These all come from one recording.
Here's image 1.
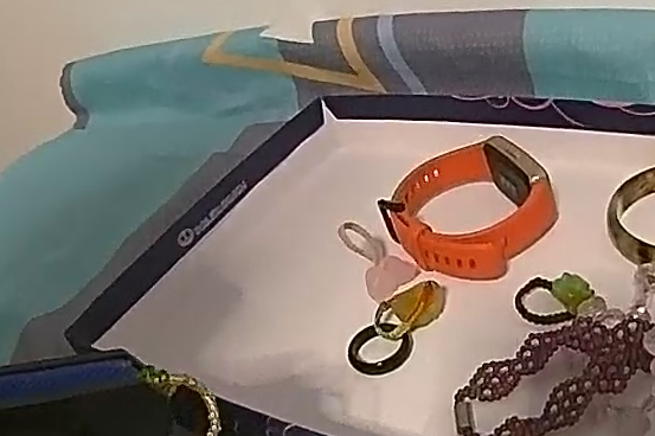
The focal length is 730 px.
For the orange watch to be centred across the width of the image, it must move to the left.
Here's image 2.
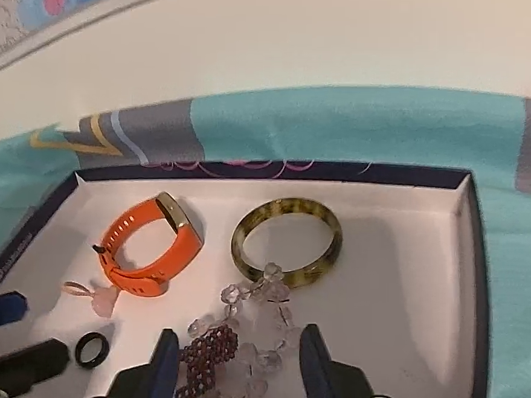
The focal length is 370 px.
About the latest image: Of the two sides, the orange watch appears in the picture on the left.
